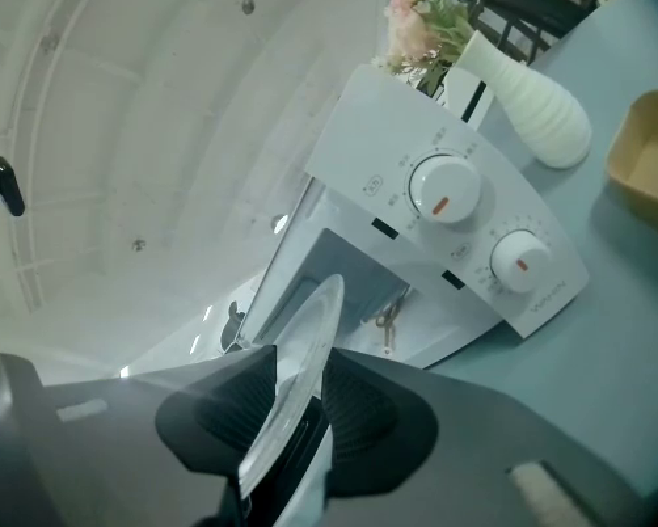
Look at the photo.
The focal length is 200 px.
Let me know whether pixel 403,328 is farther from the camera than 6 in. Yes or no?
yes
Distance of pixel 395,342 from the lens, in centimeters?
Depth: 29.0 cm.
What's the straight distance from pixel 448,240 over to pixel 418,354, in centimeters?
Roughly 16.7 cm.
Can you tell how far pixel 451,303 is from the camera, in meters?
It's 0.175 m away.
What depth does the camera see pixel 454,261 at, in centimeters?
The camera is 12.5 cm from pixel 454,261.
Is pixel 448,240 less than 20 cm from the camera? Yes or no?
yes
